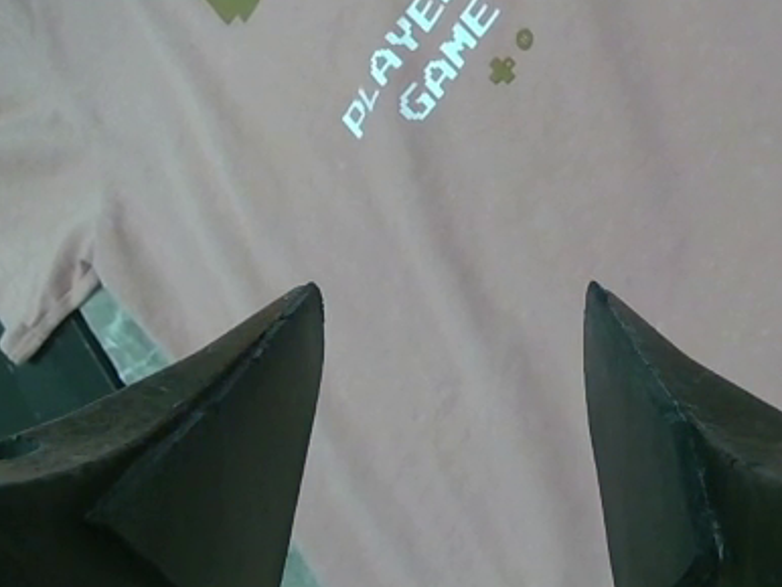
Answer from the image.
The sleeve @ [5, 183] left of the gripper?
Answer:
yes
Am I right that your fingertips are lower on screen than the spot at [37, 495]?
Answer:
no
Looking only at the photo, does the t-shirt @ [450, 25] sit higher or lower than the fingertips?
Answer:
higher
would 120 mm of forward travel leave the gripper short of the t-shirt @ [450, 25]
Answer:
yes
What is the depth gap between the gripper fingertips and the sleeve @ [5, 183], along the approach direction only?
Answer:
0.219 m
